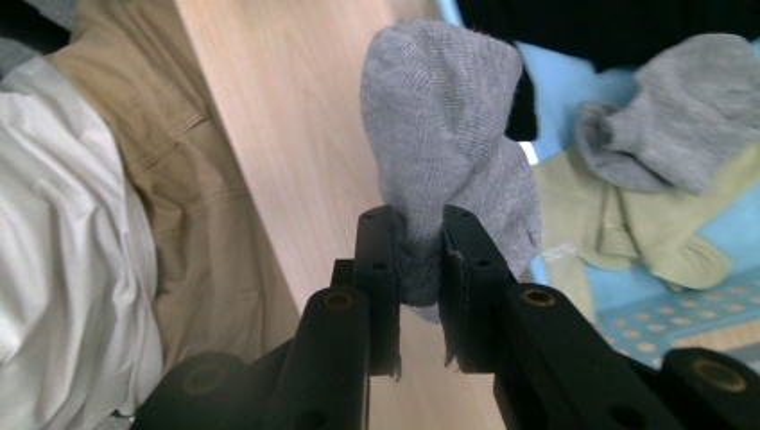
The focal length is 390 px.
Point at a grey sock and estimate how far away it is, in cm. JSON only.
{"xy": [687, 124], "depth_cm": 23.1}
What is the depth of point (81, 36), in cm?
36.7
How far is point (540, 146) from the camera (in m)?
0.270
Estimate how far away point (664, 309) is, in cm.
25.8
